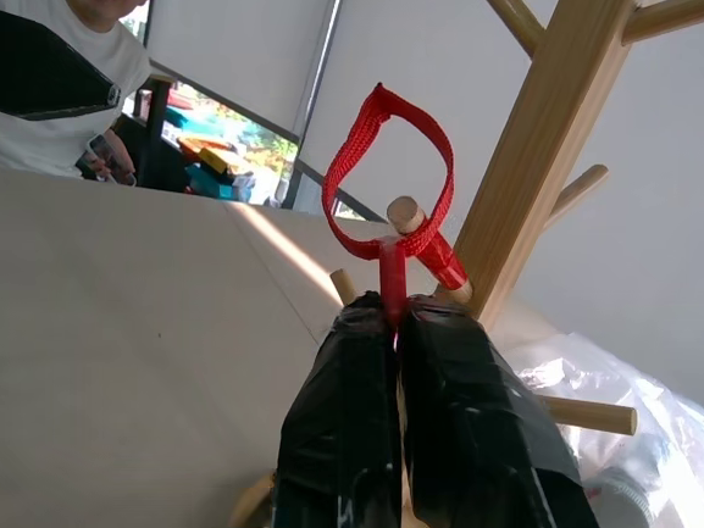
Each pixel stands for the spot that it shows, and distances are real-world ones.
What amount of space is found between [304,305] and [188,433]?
207 millimetres

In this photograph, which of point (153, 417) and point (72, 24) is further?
point (72, 24)

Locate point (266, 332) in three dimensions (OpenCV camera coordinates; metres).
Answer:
(-0.073, 0.058, 0.408)

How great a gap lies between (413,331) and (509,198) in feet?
0.281

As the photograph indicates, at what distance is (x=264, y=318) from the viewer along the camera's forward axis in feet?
1.401

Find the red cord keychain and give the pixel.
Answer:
[387,188]

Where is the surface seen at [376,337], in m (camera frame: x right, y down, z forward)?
(0.004, 0.011, 0.073)

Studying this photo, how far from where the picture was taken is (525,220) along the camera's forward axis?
14.5cm

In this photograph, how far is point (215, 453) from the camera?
27.5 centimetres

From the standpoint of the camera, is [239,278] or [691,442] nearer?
[691,442]

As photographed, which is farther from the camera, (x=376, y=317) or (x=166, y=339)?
(x=166, y=339)

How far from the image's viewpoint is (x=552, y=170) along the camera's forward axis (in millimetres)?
141

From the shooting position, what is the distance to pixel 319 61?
1191 mm

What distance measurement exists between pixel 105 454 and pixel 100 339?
10.3 cm

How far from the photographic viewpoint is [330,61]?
1.158 metres

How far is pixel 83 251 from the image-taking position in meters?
0.424

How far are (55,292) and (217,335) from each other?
0.419ft

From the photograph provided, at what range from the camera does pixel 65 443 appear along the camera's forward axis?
0.251 metres
